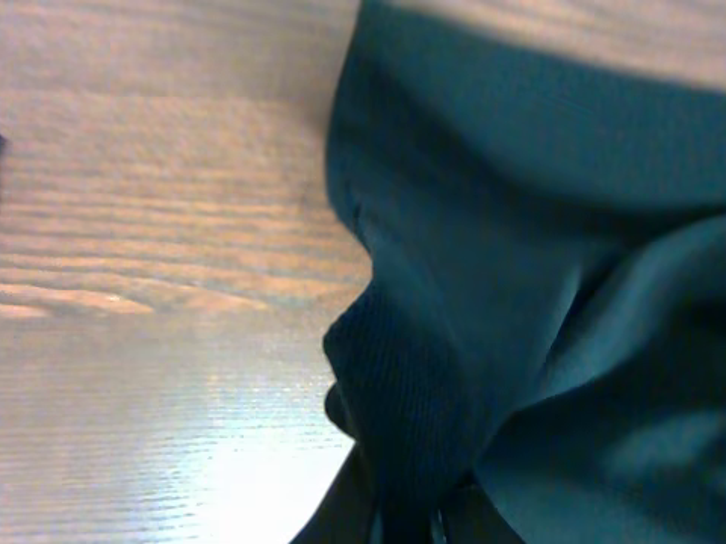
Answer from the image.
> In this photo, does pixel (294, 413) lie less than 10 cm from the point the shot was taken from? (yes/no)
No.
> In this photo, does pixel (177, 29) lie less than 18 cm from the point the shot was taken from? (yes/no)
No.
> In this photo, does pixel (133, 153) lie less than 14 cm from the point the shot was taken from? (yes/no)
No.
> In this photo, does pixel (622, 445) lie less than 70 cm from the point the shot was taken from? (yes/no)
Yes.
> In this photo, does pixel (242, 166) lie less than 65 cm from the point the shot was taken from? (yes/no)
Yes.
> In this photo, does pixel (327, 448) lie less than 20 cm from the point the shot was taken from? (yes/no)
No.
